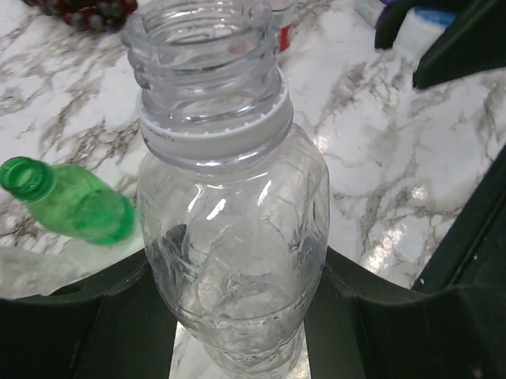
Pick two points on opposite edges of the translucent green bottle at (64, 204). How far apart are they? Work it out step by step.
Physical size ≈ 5.9 cm
Opposite edges: (56, 232), (76, 165)
Size in the image = √((76 - 56)² + (232 - 165)²) = 70 px
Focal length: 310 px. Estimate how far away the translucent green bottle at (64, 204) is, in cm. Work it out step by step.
Distance from the camera = focal length · physical size / size in the image = 310 · 5.9 / 70 = 26.1 cm
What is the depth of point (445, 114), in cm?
40.5
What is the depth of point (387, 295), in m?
0.067
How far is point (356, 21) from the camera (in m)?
0.451
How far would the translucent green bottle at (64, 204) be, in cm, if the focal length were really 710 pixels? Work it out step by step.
Distance from the camera = focal length · physical size / size in the image = 710 · 5.9 / 70 = 59.8 cm
